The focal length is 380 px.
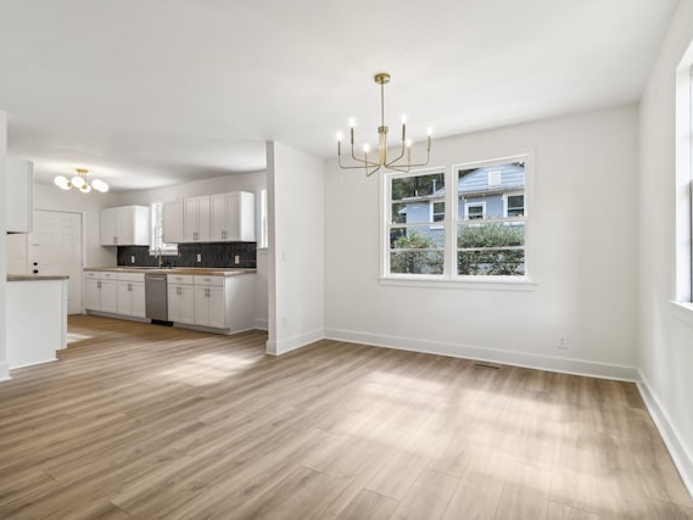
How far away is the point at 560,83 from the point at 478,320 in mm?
2415

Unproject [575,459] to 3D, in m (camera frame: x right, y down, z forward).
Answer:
(1.33, 1.16, 2.17)

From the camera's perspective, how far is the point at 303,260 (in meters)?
4.99

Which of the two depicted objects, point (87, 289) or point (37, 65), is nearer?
point (37, 65)

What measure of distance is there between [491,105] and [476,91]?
0.36m

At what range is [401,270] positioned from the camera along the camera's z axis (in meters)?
4.83

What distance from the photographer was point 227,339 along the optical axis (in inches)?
212

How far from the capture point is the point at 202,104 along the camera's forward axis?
346 centimetres

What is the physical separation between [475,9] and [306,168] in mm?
3185

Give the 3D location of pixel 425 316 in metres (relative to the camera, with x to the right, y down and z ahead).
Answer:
(0.95, 0.68, 4.53)

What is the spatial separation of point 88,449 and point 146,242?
20.0 ft

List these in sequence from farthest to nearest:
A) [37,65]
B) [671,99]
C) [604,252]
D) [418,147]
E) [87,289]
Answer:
[87,289] → [418,147] → [604,252] → [37,65] → [671,99]

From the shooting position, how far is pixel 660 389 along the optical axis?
2.59 m

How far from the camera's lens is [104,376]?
3656 millimetres

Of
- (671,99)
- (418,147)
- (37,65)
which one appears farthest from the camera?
(418,147)

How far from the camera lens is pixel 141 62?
2697 millimetres

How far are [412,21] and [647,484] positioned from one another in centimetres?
285

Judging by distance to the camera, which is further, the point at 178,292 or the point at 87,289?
the point at 87,289

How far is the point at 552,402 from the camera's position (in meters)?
3.01

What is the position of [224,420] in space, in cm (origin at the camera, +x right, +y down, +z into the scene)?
(-87, 115, 269)

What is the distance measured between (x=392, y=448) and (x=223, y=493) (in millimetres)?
1000

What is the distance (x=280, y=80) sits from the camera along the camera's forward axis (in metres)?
3.01
